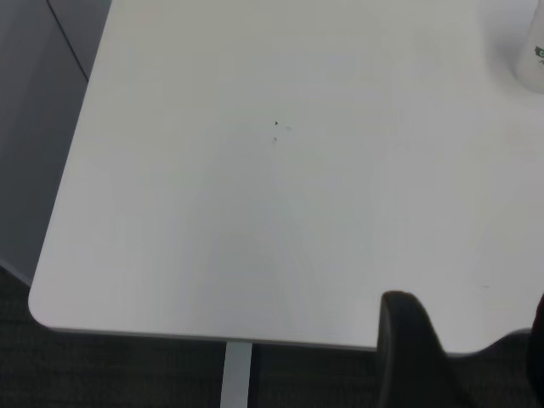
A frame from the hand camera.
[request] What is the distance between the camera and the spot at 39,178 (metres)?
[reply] 1.041
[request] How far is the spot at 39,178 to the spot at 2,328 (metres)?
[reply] 0.543
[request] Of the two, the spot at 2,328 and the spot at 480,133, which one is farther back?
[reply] spot at 2,328
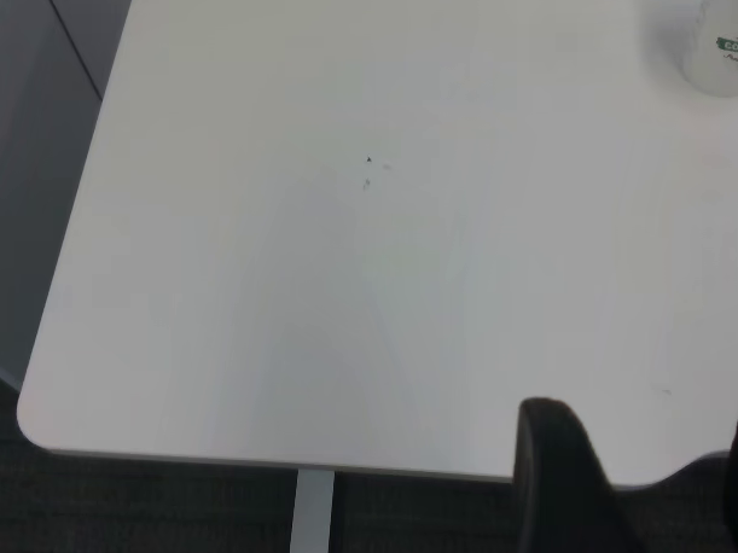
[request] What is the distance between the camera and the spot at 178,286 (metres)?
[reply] 0.511
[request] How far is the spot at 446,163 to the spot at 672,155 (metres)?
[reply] 0.168
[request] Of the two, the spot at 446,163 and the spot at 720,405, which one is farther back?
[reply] spot at 446,163
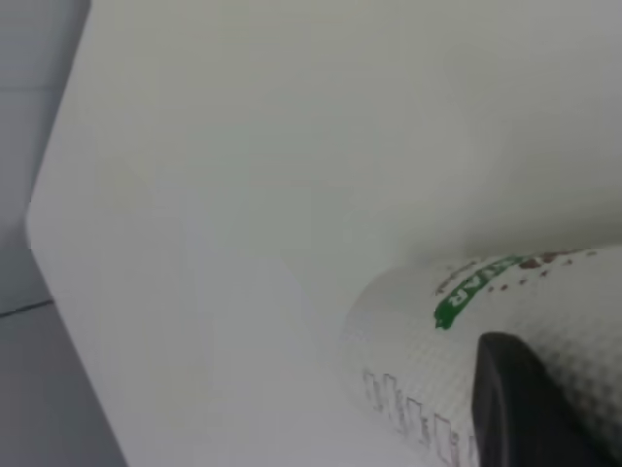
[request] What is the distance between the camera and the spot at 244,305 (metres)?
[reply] 0.329
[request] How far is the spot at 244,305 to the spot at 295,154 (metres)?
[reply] 0.098
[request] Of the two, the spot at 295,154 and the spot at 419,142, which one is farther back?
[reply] spot at 295,154
